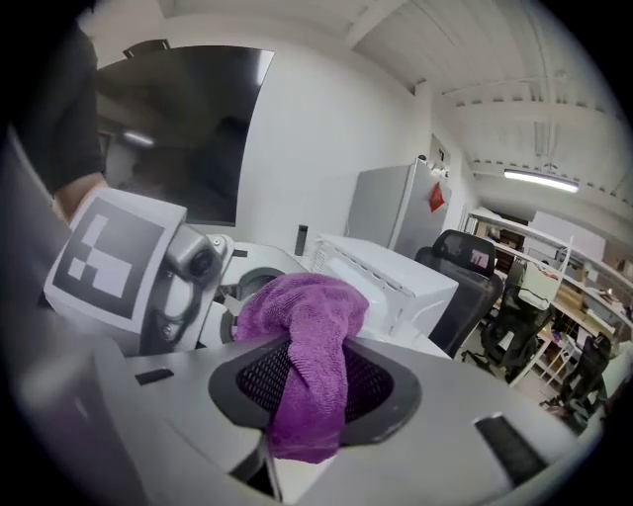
How far does the cloth located at (303,332) lie from the point of view of this shot? Use mm. Answer: 84 millimetres
depth check: the spot at pixel (432,232) beyond the spot at pixel (346,362)? Answer: Yes
how much further back is the spot at pixel (332,152) compared to the spot at pixel (313,291)
Use mm. Answer: 883 millimetres
What's the depth of the spot at pixel (433,199) in this frame? Use mm. Answer: 753 millimetres
is the spot at pixel (212,198) nearer to camera compared to the spot at pixel (383,149) Answer: Yes
